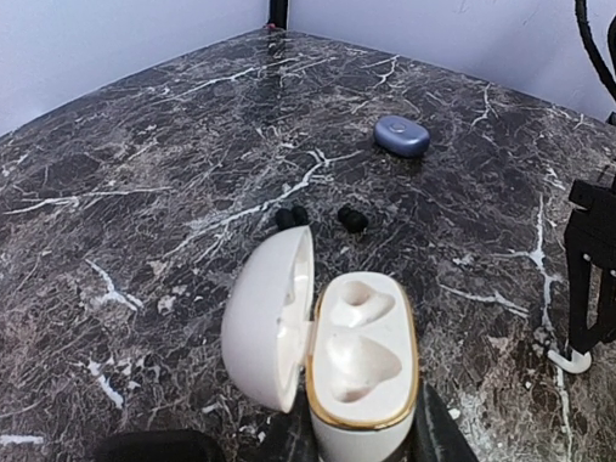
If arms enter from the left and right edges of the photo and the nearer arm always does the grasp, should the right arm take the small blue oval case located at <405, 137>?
Yes.

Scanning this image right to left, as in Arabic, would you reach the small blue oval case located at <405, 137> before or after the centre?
Before.

